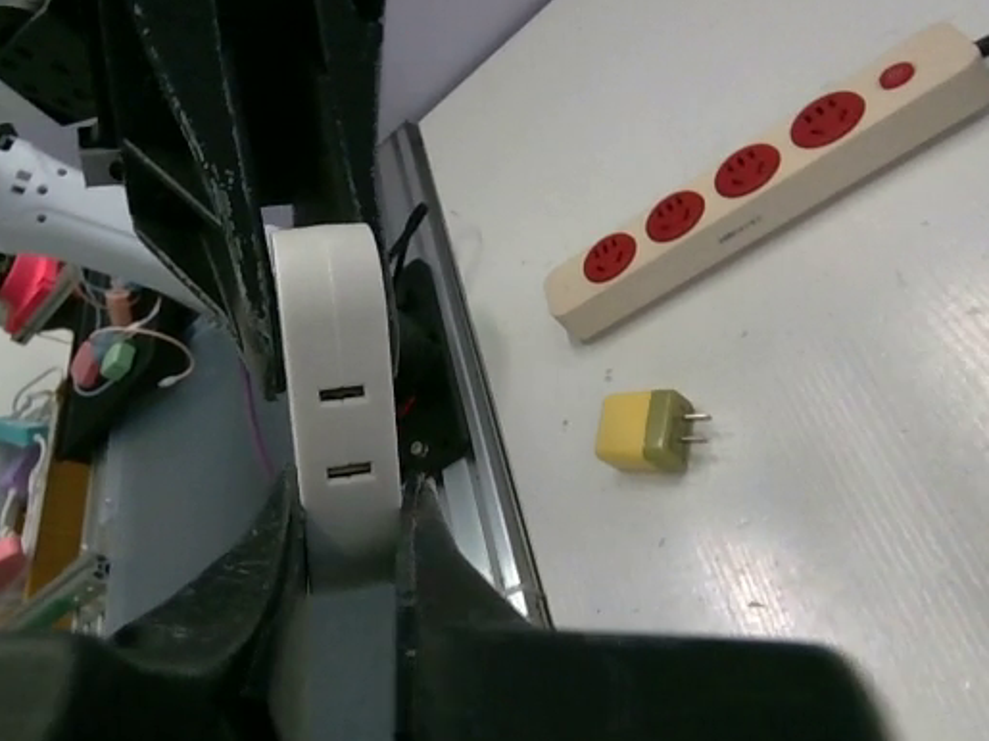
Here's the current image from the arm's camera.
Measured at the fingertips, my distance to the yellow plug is 0.299 metres.
